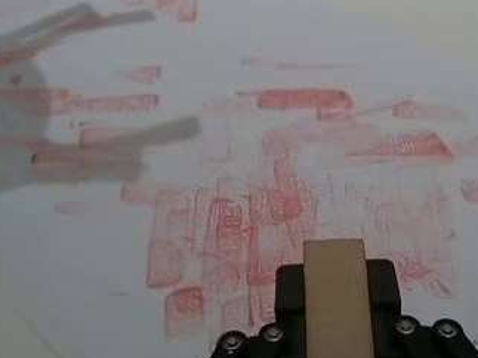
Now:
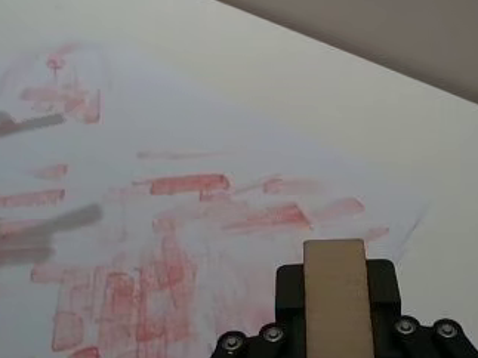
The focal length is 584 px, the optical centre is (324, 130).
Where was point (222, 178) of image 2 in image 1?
[344, 95]
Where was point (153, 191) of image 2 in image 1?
[261, 105]
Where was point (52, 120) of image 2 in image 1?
[143, 16]
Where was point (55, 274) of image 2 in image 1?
[149, 194]
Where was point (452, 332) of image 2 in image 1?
on the gripper
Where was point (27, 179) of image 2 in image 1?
[115, 81]
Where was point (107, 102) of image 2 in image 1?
[204, 0]
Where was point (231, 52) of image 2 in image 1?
out of view
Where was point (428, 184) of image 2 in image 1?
out of view
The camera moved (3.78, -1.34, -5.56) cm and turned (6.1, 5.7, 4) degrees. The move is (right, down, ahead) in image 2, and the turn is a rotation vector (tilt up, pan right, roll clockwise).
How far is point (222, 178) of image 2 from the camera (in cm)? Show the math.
Same point in image 1: (344, 95)
Lens distortion: small
With the camera's turn undone = (344, 95) rotated by (-6.1, -5.7, -4) degrees = (286, 158)
Parallax in x = 286 - 222 = 64 px
Pixels from centre = 286 - 324 = -38 px
Depth = (focal length * move right - pixels from centre * move ahead) / parallax = (584 * 3.78 - (-38) * (-5.56)) / 64 = (2207.52 - 211.28) / 64 = 1996.24 / 64 = 31.2 cm
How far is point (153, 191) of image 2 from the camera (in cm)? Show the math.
Same point in image 1: (261, 105)
Lens distortion: small
With the camera's turn undone = (261, 105) rotated by (-6.1, -5.7, -4) degrees = (202, 174)
Parallax in x = 202 - 153 = 49 px
Pixels from centre = 202 - 324 = -122 px
Depth = (focal length * move right - pixels from centre * move ahead) / parallax = (584 * 3.78 - (-122) * (-5.56)) / 49 = (2207.52 - 678.32) / 49 = 1529.2 / 49 = 31.2 cm
